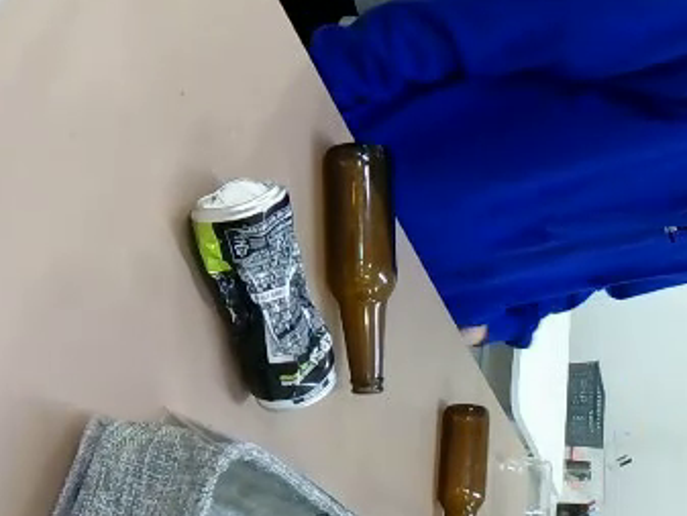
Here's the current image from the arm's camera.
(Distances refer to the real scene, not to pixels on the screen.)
The distance separating the spot at pixel (637,184) and the spot at pixel (486,274) is roughly 0.208 metres.
The real-world distance between the spot at pixel (208,29) and the spot at pixel (514,164) is approximately 0.379 metres.
From the viewpoint of this photo, the spot at pixel (280,82) is 0.524 metres away.
The spot at pixel (486,274) lies at roughly 0.838 metres from the camera.
Of the spot at pixel (637,184) and the spot at pixel (535,441), the more distant from the viewpoint is the spot at pixel (535,441).
